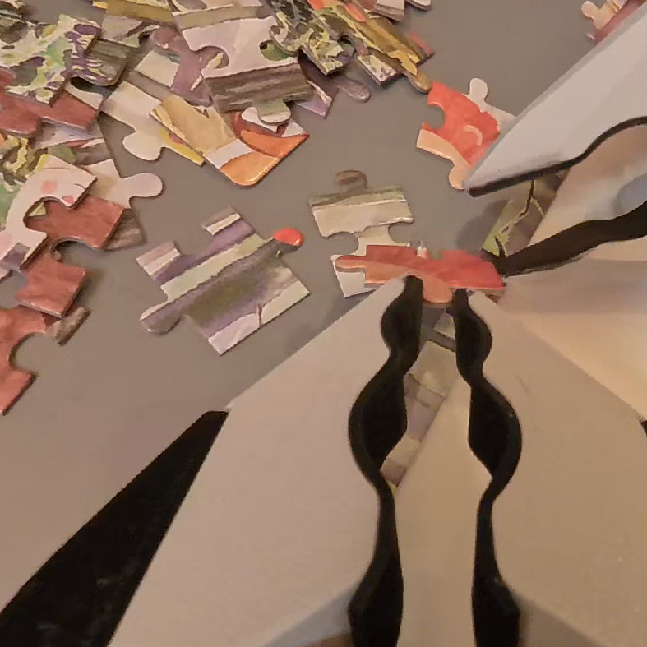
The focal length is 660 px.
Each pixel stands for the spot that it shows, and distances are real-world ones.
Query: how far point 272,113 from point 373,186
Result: 37 mm.
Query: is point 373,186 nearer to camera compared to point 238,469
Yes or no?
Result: No.
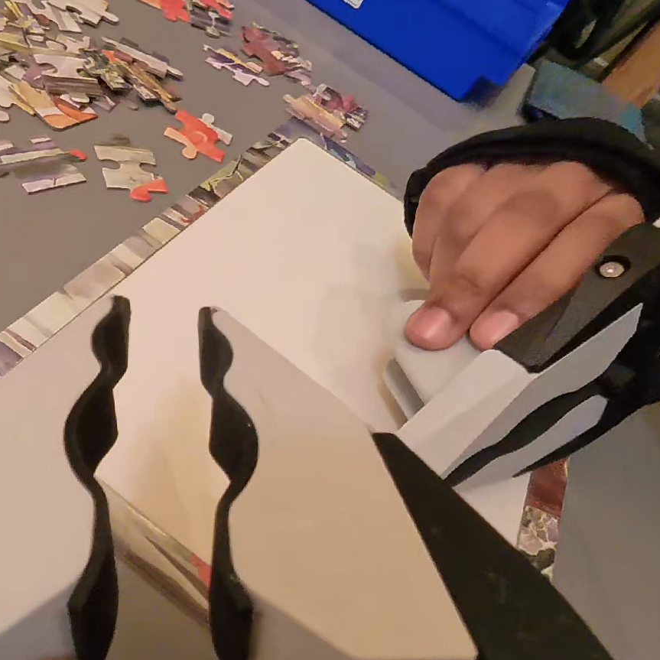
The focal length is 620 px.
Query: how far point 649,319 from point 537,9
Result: 352 mm.
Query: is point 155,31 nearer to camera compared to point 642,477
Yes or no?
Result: No.
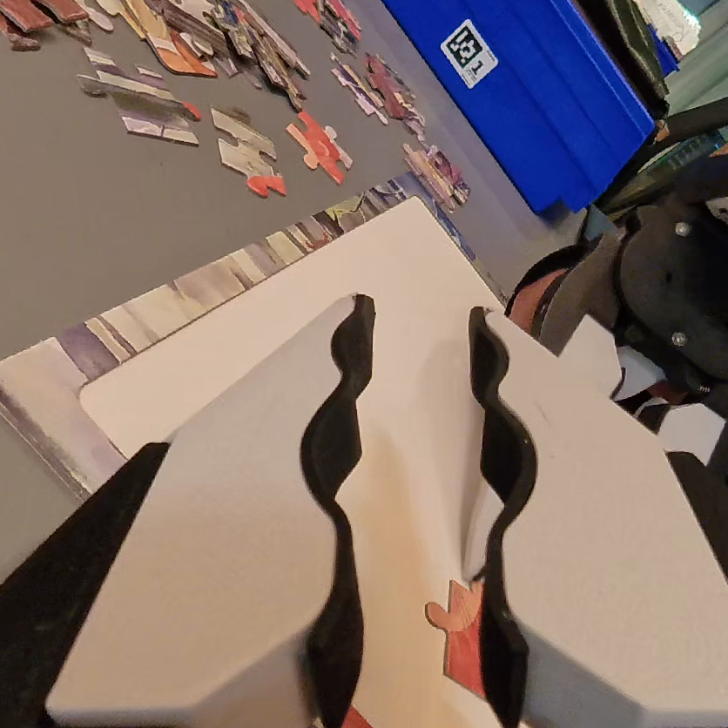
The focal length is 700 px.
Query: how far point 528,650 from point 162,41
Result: 281 mm.
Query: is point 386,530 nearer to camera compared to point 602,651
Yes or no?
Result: No.
